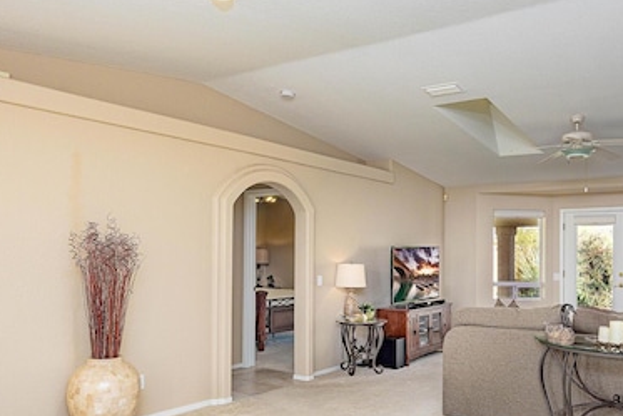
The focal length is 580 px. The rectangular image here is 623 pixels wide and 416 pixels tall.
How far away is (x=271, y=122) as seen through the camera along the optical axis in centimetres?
663

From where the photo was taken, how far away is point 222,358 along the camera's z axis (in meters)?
5.46

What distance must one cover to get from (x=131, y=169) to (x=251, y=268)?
8.32 ft

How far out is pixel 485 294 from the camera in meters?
8.67

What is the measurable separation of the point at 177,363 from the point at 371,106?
3.10m

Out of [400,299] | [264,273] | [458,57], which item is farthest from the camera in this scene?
[264,273]

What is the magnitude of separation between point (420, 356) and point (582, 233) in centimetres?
341

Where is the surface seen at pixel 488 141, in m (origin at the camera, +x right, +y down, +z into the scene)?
(2.15, -0.81, 6.91)

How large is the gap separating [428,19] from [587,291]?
6.06m

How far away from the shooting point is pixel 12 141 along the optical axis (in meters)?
4.28

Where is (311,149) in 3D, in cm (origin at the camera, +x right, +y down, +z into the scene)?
(2, -68, 708)

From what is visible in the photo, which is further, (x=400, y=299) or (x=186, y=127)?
(x=400, y=299)

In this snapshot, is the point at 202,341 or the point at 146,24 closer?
the point at 146,24

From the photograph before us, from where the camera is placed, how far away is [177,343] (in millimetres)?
5180

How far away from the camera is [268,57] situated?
4987 millimetres

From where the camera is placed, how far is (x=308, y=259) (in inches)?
256

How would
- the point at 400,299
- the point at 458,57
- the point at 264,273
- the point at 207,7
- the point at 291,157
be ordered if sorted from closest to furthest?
the point at 207,7 < the point at 458,57 < the point at 291,157 < the point at 400,299 < the point at 264,273

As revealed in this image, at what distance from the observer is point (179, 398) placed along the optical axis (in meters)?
5.14

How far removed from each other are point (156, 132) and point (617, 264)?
263 inches

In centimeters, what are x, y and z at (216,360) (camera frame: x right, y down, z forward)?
(-86, 141, 542)

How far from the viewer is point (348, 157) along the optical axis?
25.2 feet

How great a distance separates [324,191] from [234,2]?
129 inches

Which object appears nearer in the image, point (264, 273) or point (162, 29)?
point (162, 29)
